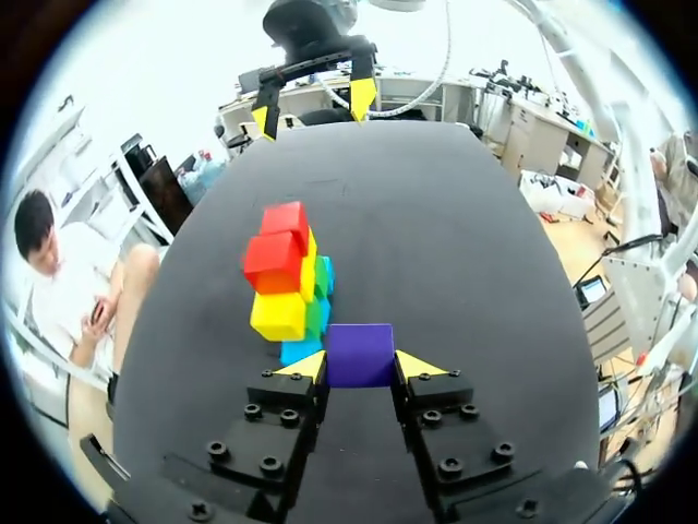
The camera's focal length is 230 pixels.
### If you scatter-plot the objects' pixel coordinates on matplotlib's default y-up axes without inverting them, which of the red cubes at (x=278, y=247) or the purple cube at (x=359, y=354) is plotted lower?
The red cubes.

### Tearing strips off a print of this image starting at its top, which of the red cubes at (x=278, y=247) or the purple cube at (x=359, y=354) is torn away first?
The red cubes.

